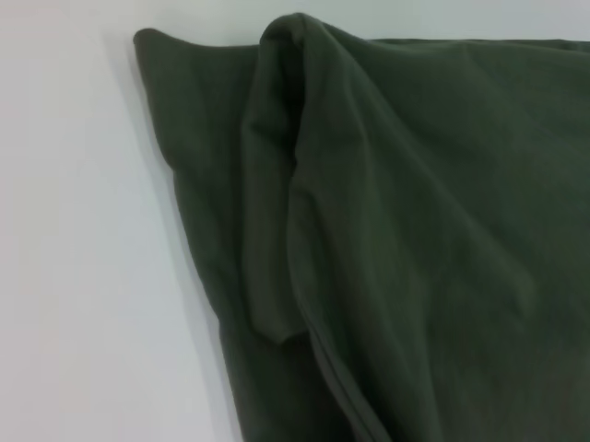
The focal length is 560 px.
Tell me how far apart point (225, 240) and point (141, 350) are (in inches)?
2.03

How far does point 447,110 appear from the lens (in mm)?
278

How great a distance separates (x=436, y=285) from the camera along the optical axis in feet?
0.731

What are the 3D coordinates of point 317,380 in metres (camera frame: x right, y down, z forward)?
(0.011, 0.058, 0.208)

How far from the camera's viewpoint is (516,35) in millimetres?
344

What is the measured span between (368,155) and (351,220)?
2.8 cm

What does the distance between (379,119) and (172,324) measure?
12.1 cm

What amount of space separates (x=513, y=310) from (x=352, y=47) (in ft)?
0.445

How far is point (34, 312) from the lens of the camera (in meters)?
0.186

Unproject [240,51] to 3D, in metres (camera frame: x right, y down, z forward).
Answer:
(-0.022, -0.079, 0.255)

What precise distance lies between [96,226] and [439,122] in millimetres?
166

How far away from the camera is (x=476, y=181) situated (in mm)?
252

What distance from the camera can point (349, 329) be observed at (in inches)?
8.16

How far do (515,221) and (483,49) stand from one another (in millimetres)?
110

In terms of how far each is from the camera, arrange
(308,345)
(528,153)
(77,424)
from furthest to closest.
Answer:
(528,153), (308,345), (77,424)

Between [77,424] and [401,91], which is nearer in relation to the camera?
[77,424]

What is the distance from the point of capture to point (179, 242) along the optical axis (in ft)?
0.701

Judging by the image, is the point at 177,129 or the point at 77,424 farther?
the point at 177,129

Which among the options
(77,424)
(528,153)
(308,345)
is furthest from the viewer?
(528,153)

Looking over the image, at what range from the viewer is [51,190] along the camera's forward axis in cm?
20.5

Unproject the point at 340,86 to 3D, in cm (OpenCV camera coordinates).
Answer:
(2.1, -5.5, 22.3)

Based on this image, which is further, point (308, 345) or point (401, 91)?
point (401, 91)

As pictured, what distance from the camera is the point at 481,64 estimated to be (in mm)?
300
